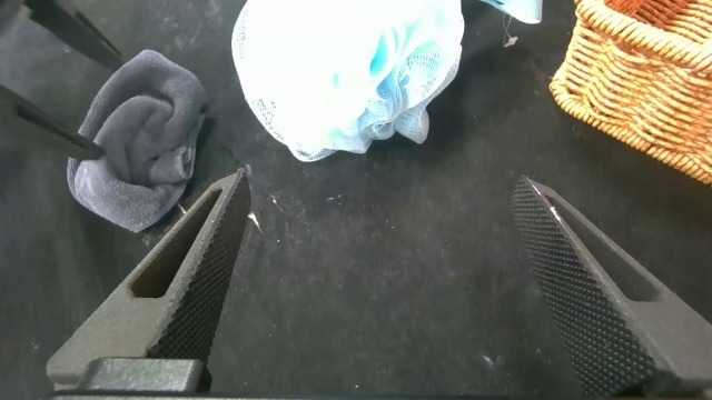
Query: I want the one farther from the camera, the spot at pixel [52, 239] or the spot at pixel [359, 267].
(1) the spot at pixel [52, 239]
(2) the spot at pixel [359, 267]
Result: (1) the spot at pixel [52, 239]
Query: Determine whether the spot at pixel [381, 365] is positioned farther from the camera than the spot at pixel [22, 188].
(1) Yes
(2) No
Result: (2) No
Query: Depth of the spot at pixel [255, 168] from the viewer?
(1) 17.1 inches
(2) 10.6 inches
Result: (2) 10.6 inches
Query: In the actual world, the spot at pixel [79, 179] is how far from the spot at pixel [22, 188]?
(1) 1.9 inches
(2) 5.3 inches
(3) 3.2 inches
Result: (2) 5.3 inches
